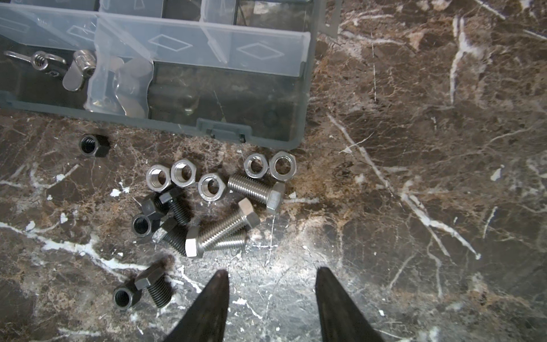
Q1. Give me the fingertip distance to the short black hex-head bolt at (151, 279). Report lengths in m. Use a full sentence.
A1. The distance separating the short black hex-head bolt at (151, 279) from the fingertips is 0.137 m.

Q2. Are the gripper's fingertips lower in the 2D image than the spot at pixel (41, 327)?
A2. No.

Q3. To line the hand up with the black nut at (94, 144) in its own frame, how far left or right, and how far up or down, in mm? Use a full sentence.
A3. The sideways and vertical offset from the gripper's axis to the black nut at (94, 144) is 176 mm left and 23 mm up.

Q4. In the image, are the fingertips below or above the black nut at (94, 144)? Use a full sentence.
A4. The fingertips appear below the black nut at (94, 144) in the image.

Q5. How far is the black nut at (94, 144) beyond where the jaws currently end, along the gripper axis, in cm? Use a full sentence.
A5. In the pointing direction, the distance still to close between the jaws and the black nut at (94, 144) is 12.1 cm.

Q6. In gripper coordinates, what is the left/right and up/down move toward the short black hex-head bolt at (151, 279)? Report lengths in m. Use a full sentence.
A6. Aligning the claw with the short black hex-head bolt at (151, 279) in the gripper frame takes 0.106 m left and 0.070 m down.

